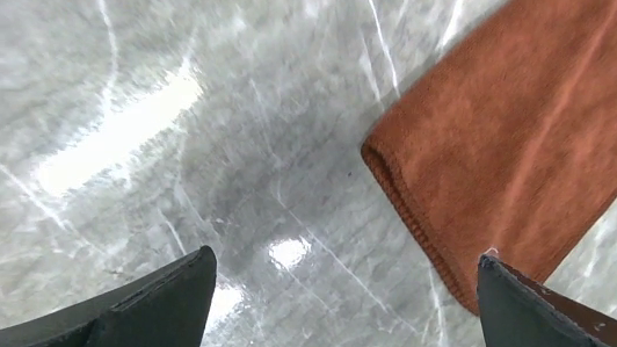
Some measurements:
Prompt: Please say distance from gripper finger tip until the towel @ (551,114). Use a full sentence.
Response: The distance from the fingertips to the towel @ (551,114) is 18.5 centimeters.

